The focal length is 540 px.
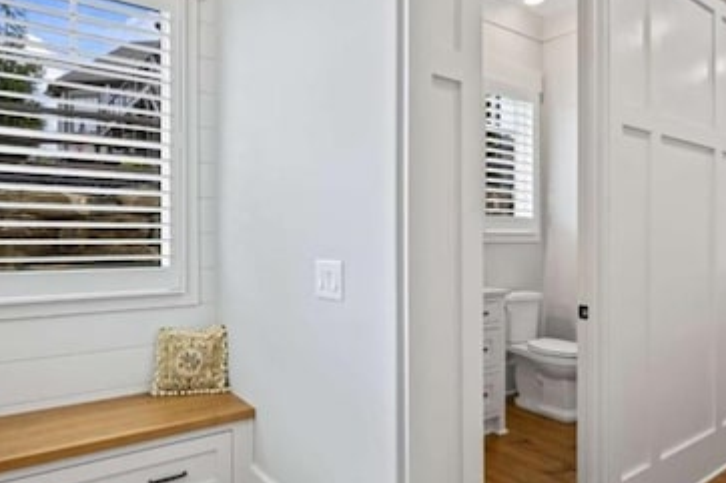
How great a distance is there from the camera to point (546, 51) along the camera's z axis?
13.6 ft

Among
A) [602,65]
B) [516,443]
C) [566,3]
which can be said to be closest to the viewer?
[602,65]

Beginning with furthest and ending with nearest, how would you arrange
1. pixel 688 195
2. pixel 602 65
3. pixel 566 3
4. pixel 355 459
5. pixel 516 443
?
pixel 566 3 > pixel 516 443 > pixel 688 195 > pixel 602 65 > pixel 355 459

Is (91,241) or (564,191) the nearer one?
(91,241)

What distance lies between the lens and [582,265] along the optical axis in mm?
2166

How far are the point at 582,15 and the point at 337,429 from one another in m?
1.89

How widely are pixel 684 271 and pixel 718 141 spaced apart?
754 mm

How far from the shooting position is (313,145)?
1937mm

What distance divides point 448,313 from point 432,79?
2.27ft

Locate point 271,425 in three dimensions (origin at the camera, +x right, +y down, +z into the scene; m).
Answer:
(-0.36, 0.76, 2.27)

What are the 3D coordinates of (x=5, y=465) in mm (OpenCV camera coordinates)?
(-1208, 768, 1983)

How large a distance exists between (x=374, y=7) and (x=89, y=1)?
64.3 inches

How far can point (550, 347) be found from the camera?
3510 millimetres

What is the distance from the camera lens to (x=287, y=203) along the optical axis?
212cm

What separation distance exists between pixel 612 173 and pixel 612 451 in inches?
44.9

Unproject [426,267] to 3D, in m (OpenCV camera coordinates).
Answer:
(0.19, 0.08, 1.55)

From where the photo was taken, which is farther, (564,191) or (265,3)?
(564,191)

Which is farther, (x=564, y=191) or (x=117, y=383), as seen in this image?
(x=564, y=191)

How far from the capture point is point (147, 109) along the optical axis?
107 inches

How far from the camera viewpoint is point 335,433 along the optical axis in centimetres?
183

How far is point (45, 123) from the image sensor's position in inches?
97.2

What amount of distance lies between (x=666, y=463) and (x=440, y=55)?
6.93 feet

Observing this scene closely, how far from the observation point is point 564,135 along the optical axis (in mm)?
4028
